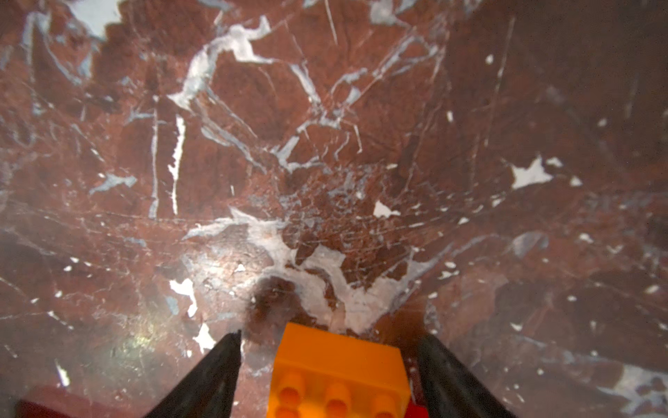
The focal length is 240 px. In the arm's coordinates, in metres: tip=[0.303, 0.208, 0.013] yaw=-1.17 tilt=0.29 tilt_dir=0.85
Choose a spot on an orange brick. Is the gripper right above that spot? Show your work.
Orange brick: pixel (339, 365)
Going straight down, the gripper lands at: (322, 345)
Error right in the picture: about 0.008 m
Error up in the picture: about 0.000 m
Picture right, in the arm's axes = (cos(yaw), sin(yaw)) = (cos(-1.17), sin(-1.17)) = (0.390, -0.921)
Picture up, in the arm's axes = (-sin(yaw), cos(yaw)) = (0.921, 0.390)
Move = error right * picture right + error up * picture up = 0.008 * (0.390, -0.921) + 0.000 * (0.921, 0.390) = (0.003, -0.007) m
Target = tip + move = (0.303, 0.208) + (0.003, -0.007) = (0.306, 0.201) m
Distance to move = sqrt(0.003^2 + (-0.007)^2) = 0.008 m
Lined up (within 0.02 m)? 0.008 < 0.02, so yes
